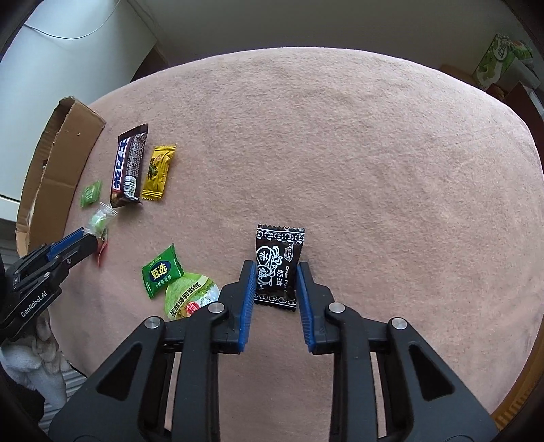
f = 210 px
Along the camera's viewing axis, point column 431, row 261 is 11.6 centimetres out.
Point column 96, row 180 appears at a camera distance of 18.4 centimetres.
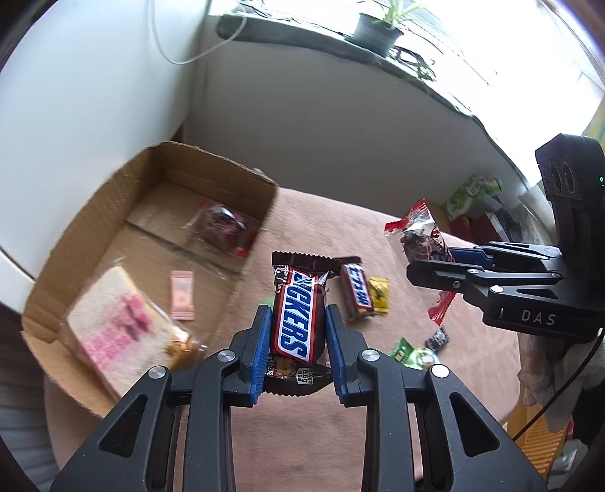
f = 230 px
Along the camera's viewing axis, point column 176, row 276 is 21.7 centimetres out.
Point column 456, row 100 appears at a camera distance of 60.3 centimetres.
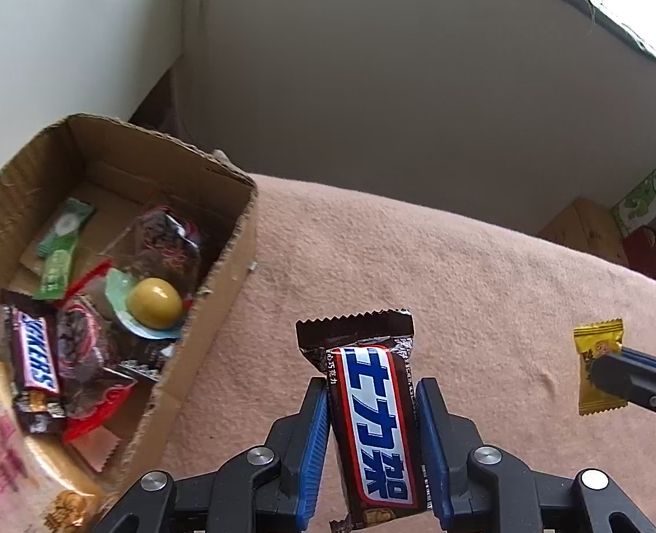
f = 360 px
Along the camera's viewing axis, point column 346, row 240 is 24.6 centimetres out.
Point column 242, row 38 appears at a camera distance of 56.2 centimetres.
